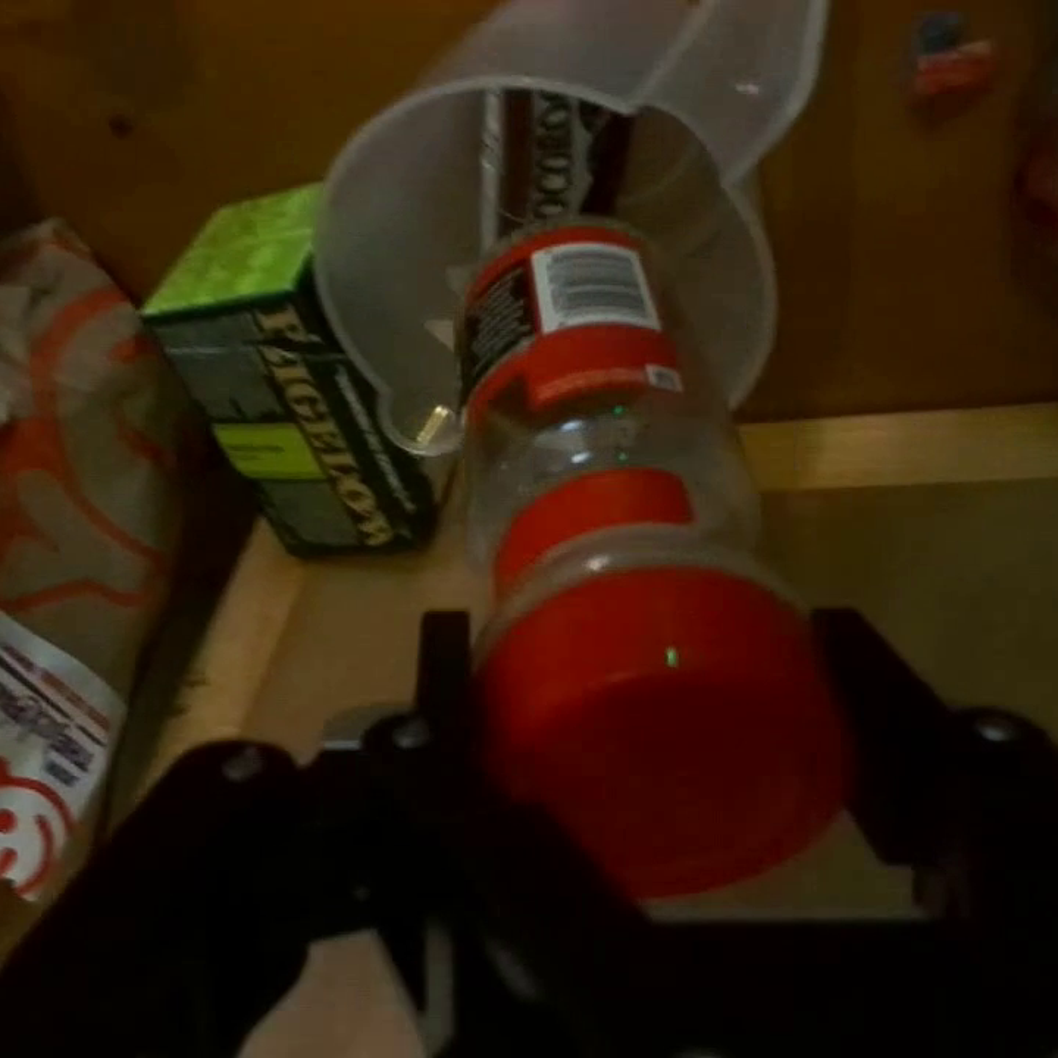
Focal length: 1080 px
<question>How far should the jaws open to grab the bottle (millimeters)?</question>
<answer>43 millimetres</answer>
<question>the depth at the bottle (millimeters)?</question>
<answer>136 millimetres</answer>
